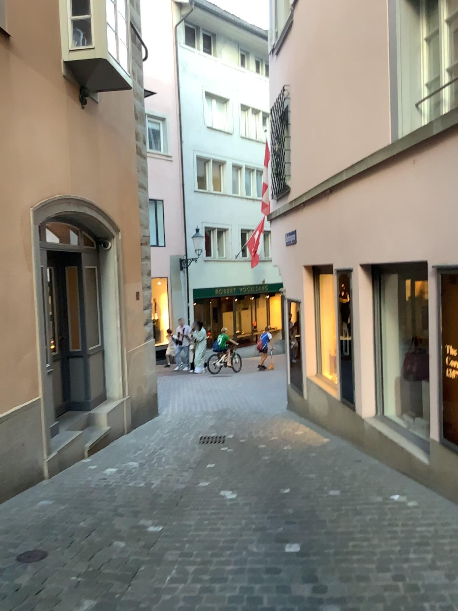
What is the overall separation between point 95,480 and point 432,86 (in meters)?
4.64

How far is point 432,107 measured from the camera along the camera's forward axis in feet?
14.0

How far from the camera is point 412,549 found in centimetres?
311

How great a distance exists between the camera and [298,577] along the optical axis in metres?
2.83

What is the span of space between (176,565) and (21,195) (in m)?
3.46

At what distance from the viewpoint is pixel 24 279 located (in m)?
4.61

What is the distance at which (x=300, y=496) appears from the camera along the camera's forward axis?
419cm

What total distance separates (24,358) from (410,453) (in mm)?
3684

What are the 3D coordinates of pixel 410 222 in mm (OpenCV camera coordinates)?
(1573, -663, 4391)

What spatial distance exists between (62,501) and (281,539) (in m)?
1.96

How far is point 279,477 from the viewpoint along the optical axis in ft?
15.5

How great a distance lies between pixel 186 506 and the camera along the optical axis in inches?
161

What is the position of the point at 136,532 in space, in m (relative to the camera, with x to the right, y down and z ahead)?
(-0.64, 1.63, 3.56)

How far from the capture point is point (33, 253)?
15.6 ft

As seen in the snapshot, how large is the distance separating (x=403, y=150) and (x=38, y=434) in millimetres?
4136

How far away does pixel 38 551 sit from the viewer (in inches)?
128

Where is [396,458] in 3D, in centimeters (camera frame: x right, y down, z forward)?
(161, 153, 489)
